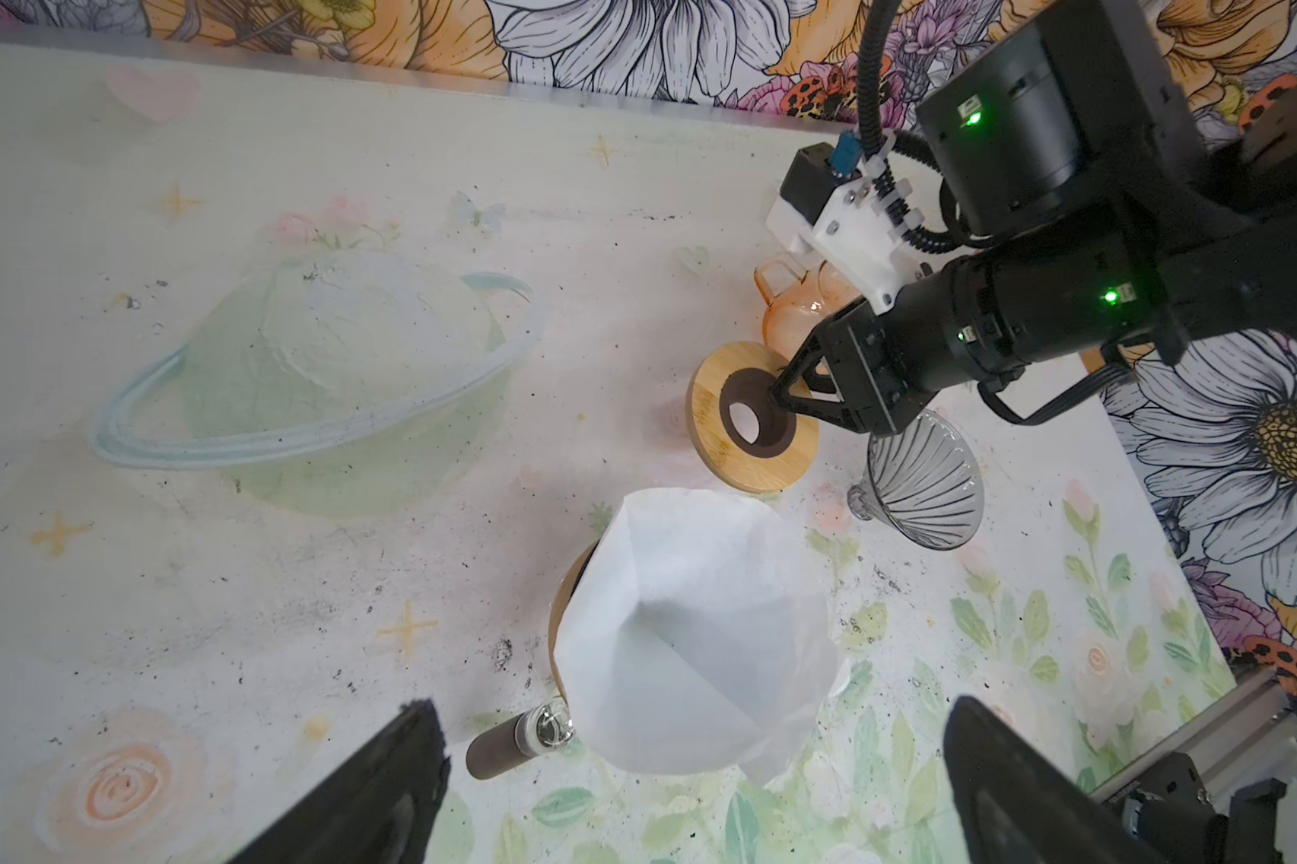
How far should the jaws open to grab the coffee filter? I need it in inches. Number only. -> 4.2
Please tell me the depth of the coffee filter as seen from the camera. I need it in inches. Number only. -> 10.0
